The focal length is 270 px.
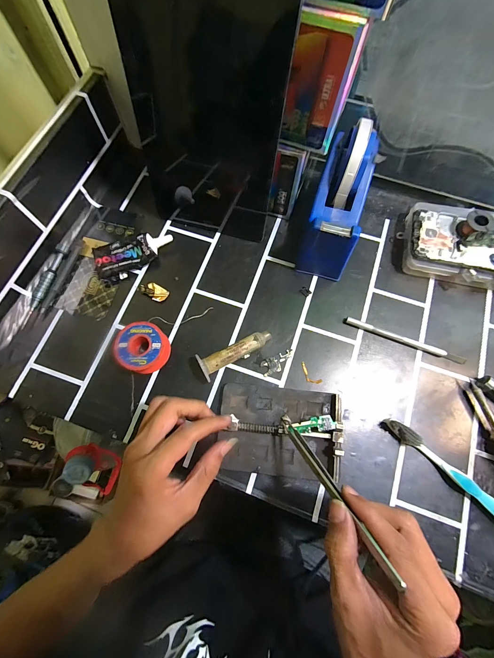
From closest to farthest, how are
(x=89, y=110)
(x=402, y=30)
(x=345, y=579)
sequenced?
(x=345, y=579), (x=402, y=30), (x=89, y=110)

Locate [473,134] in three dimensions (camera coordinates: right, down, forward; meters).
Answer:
(0.246, -0.211, 0.309)

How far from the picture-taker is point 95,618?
24.8 centimetres

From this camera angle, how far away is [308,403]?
0.964 ft

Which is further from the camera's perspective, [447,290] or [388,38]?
[447,290]

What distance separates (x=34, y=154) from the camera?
0.947 feet

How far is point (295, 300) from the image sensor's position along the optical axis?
34.1 centimetres

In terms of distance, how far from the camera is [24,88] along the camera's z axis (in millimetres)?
616

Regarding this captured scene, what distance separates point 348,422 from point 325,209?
9.76 inches

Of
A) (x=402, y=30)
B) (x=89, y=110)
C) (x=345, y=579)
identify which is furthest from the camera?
(x=89, y=110)

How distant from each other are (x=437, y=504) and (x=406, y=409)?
9.6cm

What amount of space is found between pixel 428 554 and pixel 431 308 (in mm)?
261

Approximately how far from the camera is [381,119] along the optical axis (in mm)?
331

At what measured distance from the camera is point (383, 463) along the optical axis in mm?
284

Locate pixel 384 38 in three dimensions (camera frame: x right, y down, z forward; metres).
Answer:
(0.131, -0.277, 0.273)

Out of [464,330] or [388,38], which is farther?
[464,330]

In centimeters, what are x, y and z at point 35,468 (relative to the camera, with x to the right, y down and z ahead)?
(-67.8, 45.0, 83.3)

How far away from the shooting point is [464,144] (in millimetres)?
320

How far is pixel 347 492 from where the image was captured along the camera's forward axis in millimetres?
198

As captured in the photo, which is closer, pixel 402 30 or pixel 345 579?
pixel 345 579

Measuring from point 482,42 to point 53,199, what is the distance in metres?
0.459

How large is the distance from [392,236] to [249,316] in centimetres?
22.4

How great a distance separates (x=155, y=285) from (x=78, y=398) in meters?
0.157
